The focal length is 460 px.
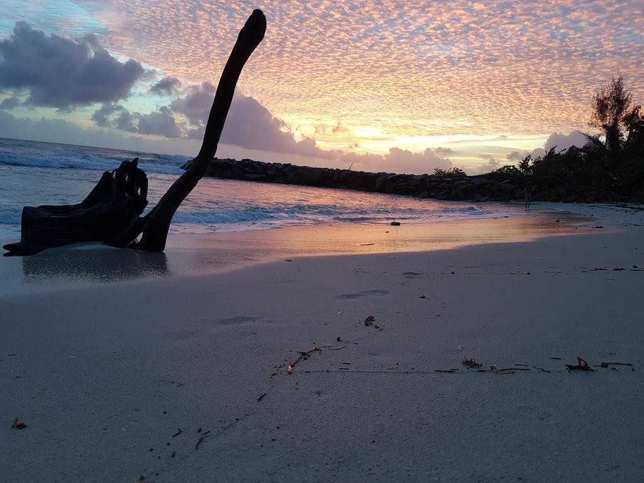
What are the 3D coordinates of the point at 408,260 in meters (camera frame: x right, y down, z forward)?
(1.11, 0.24, 5.91)

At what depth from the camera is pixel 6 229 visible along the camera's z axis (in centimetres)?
764

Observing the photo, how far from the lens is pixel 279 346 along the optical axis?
8.28ft

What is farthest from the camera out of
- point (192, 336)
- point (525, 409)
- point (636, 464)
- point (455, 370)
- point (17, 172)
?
point (17, 172)

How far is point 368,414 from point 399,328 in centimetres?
113

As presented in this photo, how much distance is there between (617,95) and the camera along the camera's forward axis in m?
34.4

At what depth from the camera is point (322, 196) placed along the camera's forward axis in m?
24.7

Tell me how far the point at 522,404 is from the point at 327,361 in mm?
903

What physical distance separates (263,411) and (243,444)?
0.75 ft

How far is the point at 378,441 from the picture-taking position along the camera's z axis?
5.20ft

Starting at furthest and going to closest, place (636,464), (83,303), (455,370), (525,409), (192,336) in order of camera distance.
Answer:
1. (83,303)
2. (192,336)
3. (455,370)
4. (525,409)
5. (636,464)

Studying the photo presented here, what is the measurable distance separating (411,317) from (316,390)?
4.22ft

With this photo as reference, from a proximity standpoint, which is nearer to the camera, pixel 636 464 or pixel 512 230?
pixel 636 464

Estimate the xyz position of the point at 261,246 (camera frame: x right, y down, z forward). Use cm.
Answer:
(-96, 9, 730)

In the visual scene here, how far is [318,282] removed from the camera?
169 inches

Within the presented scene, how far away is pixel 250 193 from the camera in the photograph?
21.3 meters

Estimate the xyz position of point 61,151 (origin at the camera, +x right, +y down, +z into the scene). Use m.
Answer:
(-24.65, -8.55, 43.47)

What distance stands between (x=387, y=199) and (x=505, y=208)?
707 cm

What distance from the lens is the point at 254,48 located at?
5.69m

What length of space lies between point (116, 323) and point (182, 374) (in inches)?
41.6

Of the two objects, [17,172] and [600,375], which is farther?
[17,172]

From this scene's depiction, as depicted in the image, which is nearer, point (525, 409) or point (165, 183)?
point (525, 409)

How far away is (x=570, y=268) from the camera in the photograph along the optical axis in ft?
16.9
